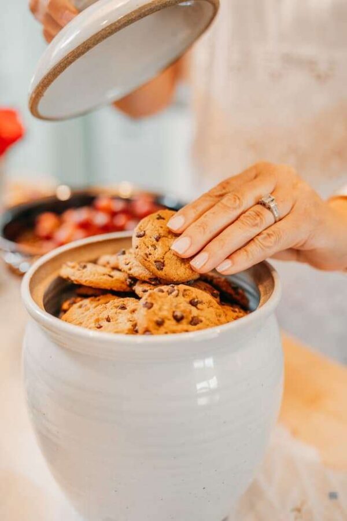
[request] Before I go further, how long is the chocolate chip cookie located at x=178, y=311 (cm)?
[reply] approx. 7 cm
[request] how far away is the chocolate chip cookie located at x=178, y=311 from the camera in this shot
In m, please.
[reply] approx. 0.56 m
